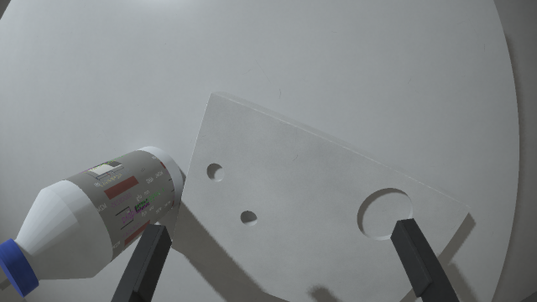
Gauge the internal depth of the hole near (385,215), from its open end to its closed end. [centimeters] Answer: 0.5
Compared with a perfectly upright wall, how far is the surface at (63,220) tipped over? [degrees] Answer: 31
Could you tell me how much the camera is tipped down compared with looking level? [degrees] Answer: 72
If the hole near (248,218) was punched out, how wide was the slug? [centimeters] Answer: 1.3
